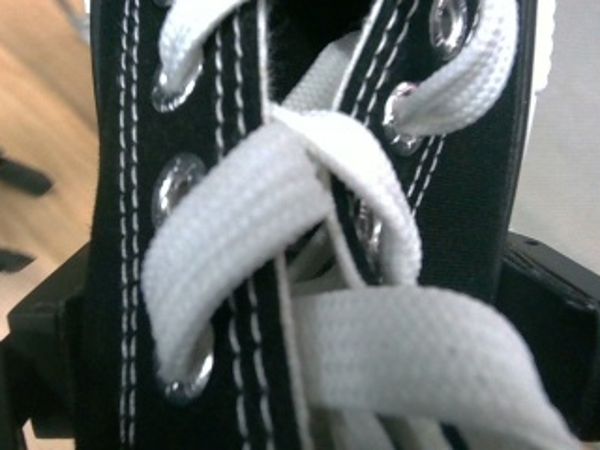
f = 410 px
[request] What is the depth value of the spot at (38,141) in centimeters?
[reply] 34.9
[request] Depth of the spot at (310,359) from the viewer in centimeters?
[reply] 4.8
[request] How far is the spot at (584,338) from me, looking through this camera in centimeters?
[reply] 7.0
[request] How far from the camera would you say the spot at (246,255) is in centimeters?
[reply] 4.5
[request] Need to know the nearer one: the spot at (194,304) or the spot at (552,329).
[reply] spot at (194,304)
